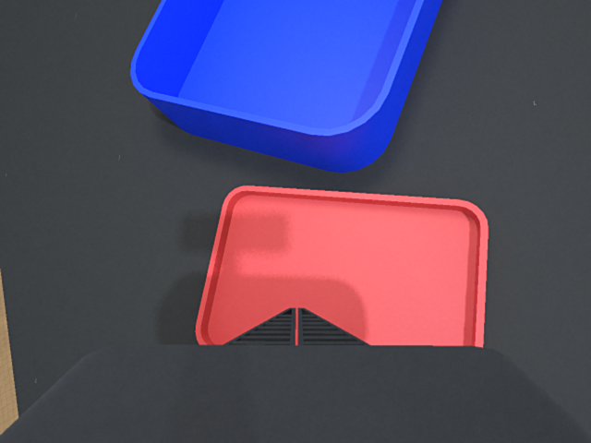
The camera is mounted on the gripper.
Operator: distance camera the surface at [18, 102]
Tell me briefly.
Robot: 38.2 cm.
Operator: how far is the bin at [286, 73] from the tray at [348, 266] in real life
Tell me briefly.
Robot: 16.8 cm or so.
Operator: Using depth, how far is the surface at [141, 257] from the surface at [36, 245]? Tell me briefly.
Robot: 11.8 cm
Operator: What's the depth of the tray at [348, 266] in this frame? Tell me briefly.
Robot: About 23.0 cm from the camera.
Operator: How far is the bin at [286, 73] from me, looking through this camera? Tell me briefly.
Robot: Approximately 28.6 cm.
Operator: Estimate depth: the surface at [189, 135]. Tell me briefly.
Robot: Looks like 30.2 cm.
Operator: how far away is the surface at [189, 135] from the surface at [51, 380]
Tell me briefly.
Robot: Approximately 22.8 cm.
